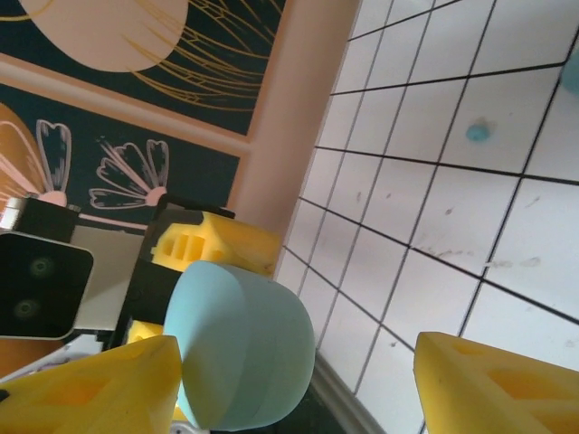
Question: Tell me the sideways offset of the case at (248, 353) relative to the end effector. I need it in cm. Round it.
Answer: 1 to the left

